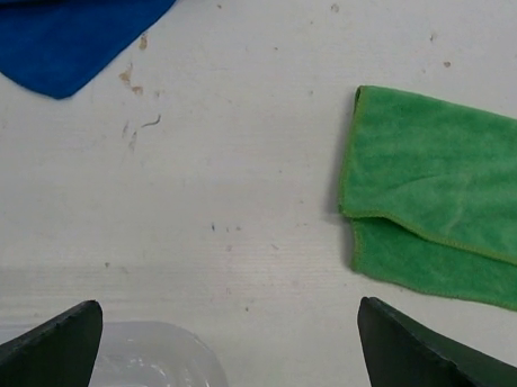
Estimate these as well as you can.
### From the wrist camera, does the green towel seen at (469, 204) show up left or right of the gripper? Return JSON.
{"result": "right"}

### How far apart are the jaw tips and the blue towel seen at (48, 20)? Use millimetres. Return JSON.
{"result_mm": 290}

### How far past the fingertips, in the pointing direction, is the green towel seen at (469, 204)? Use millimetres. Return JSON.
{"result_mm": 165}

